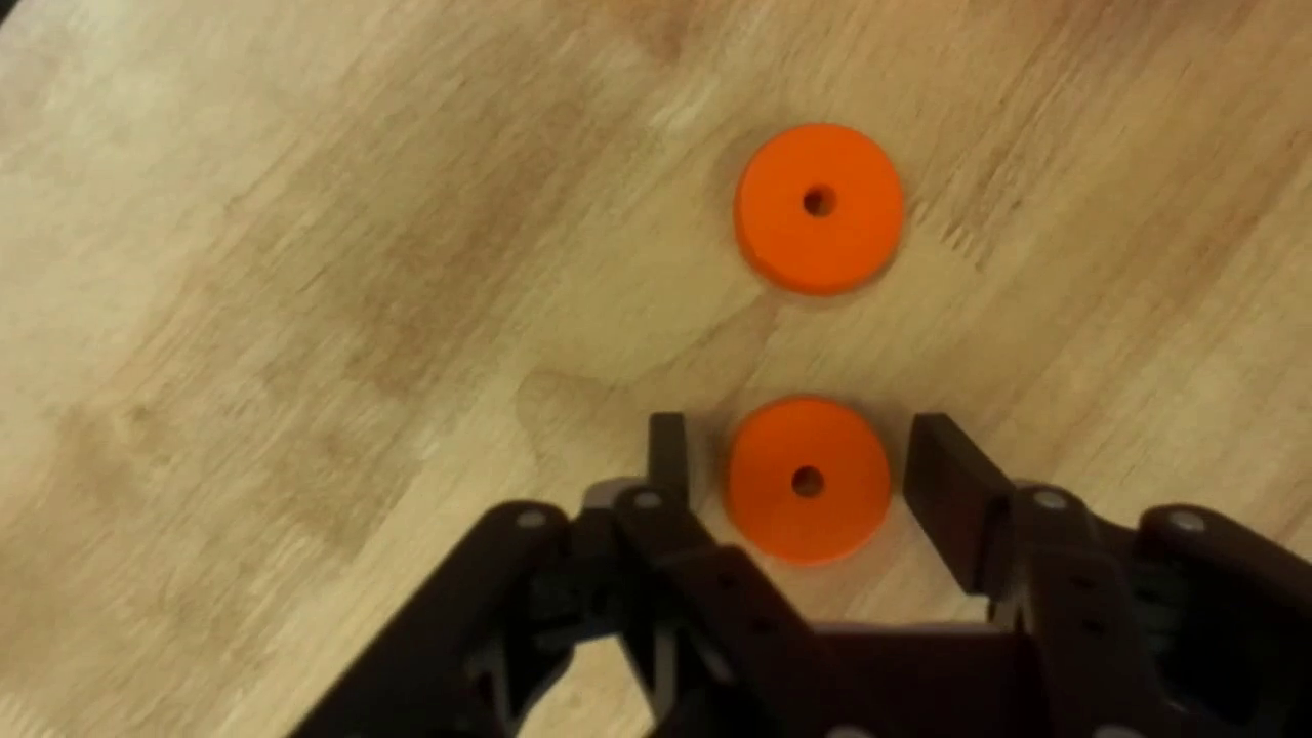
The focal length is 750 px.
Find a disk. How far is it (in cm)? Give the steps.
Location: (835, 487)
Edge pixels: (808, 396), (808, 565)
Apparent size = 565 − 396 = 169 px
Actual size ≈ 3.6 cm
Depth = focal length × actual size ÷ apparent size = 750 × 3.6 ÷ 169 = 16.0 cm
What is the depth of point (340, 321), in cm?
17.6
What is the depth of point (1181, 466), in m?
0.17
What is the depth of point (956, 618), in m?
0.17
